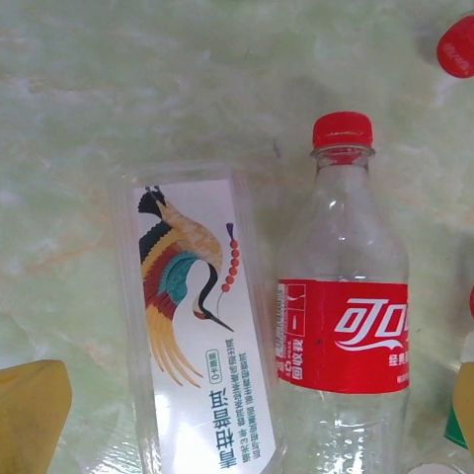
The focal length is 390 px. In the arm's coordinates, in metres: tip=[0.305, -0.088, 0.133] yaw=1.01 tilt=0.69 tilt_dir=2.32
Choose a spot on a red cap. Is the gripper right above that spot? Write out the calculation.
Red cap: at (470, 44)
Where the gripper would land: (233, 335)
Offset right in the image: about 0.130 m
Offset up in the image: about 0.152 m
Image right, in the arm's axes = (cos(yaw), sin(yaw)) = (cos(1.01), sin(1.01)) = (0.532, 0.847)
Image up, in the arm's axes = (-sin(yaw), cos(yaw)) = (-0.847, 0.532)
Move = offset right * image right + offset up * image up = 0.130 * (0.532, 0.847) + 0.152 * (-0.847, 0.532) = (-0.060, 0.191) m
Goal = tip + move = (0.305, -0.088) + (-0.060, 0.191) = (0.245, 0.103) m
Length of the move = sqrt((-0.060)^2 + 0.191^2) = 0.200 m
Lined up (within 0.02 m)? 0.200 >= 0.02, so no
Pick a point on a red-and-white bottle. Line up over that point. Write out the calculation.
Red-and-white bottle: at (343, 261)
Where the gripper would land: (233, 335)
Offset right in the image: about 0.049 m
Offset up in the image: about 0.031 m
Image right, in the arm's axes = (cos(yaw), sin(yaw)) = (cos(1.01), sin(1.01)) = (0.532, 0.847)
Image up, in the arm's axes = (-sin(yaw), cos(yaw)) = (-0.847, 0.532)
Move = offset right * image right + offset up * image up = 0.049 * (0.532, 0.847) + 0.031 * (-0.847, 0.532) = (0.000, 0.058) m
Goal = tip + move = (0.305, -0.088) + (0.000, 0.058) = (0.305, -0.030) m
Length of the move = sqrt(0.000^2 + 0.058^2) = 0.058 m
Already lined up (within 0.02 m)? 0.058 >= 0.02, so no
